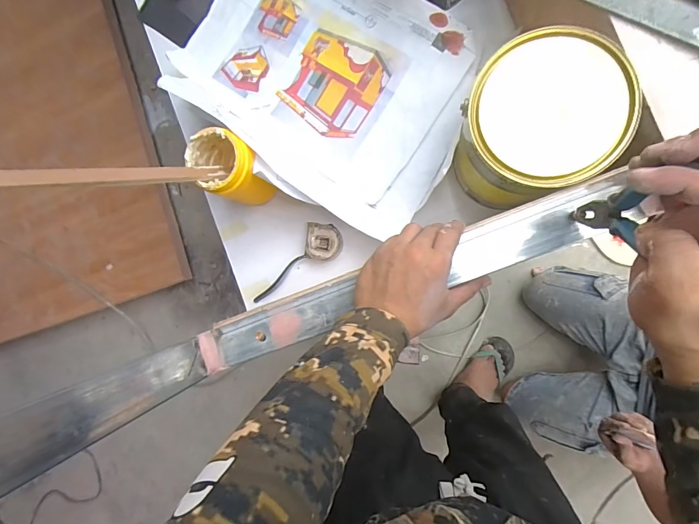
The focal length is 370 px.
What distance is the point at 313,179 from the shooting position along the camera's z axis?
54.9 cm

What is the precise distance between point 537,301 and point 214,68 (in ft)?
3.11

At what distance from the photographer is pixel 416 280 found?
0.35 metres

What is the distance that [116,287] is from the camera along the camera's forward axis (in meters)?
1.14

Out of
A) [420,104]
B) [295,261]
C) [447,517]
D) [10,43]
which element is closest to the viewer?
[447,517]

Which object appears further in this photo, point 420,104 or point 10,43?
point 10,43

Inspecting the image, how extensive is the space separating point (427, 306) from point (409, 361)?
0.88 meters

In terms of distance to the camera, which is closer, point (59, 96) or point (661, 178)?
point (661, 178)

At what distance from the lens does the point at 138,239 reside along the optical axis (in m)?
1.27

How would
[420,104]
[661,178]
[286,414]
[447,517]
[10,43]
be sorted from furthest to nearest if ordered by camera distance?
[10,43]
[420,104]
[447,517]
[286,414]
[661,178]

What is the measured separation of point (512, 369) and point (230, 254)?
3.015 feet

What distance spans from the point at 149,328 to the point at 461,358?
1070 millimetres

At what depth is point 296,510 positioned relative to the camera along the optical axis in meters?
0.23

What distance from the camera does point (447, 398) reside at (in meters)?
1.03

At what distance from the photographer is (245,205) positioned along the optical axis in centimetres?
63.3

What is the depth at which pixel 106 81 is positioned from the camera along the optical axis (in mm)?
1291

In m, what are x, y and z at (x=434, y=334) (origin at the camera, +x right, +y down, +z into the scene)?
(0.270, 0.230, 1.173)

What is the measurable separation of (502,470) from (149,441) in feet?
4.43

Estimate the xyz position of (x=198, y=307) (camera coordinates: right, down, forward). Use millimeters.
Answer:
(-525, 157, 1280)

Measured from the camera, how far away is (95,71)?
125.2 cm

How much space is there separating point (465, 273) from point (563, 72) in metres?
0.32

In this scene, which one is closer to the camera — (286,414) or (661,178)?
(661,178)

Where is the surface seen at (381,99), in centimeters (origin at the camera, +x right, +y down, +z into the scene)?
(4.9, -24.9, 56.4)
